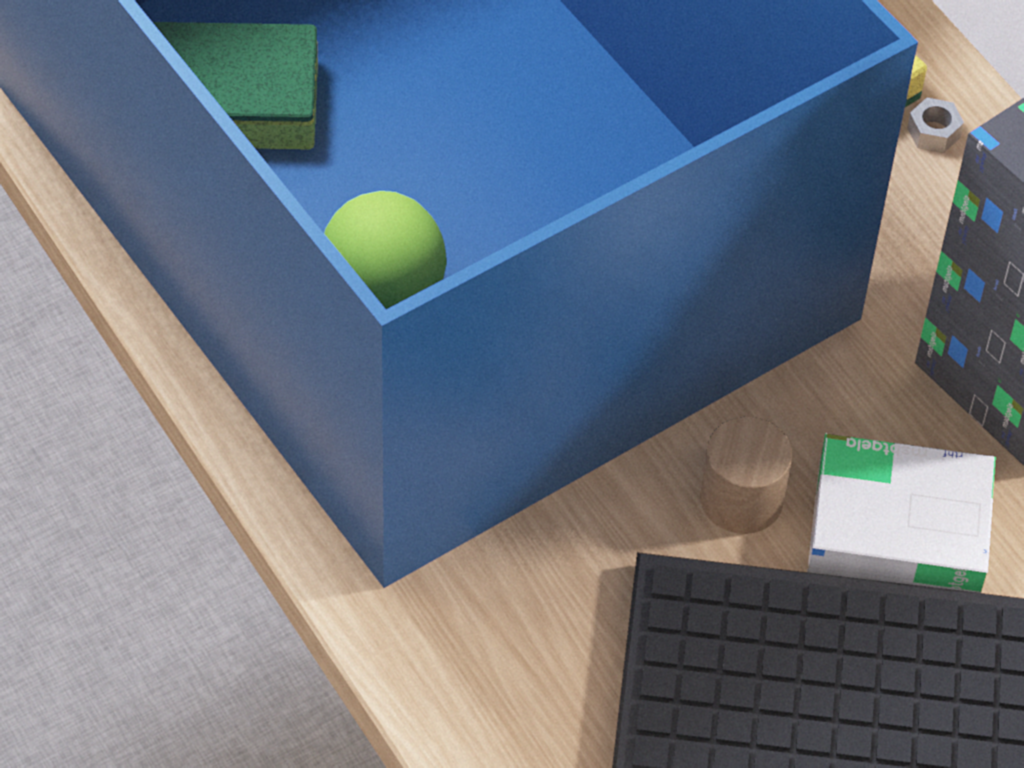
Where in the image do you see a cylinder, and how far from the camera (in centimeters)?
[745,475], 153.2 centimeters

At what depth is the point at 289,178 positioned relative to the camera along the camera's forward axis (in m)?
1.682

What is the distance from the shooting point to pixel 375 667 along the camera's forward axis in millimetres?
1513

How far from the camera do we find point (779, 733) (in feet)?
4.855

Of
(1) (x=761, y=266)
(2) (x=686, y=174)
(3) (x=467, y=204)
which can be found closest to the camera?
(2) (x=686, y=174)

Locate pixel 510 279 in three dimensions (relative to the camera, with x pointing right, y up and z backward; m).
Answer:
(-0.001, 0.047, -1.396)

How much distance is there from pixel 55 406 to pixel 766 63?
92.6 cm

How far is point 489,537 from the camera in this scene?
1558 millimetres

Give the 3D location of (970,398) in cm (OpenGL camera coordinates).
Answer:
(23.5, -0.7, -159.9)

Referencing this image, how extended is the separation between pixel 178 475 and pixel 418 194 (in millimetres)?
701

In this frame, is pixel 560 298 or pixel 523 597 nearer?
pixel 560 298

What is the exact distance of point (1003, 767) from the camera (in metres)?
1.473

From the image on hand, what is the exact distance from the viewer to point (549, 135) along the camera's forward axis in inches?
67.11

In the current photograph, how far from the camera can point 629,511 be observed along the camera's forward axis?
1569 mm

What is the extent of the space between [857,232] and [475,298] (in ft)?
0.861

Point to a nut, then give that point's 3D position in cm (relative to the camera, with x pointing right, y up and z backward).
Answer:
[938, 115], at (23.5, 14.8, -171.7)

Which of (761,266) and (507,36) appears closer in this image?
(761,266)

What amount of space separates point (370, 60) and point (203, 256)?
23.8 centimetres

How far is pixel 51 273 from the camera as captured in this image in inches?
95.80
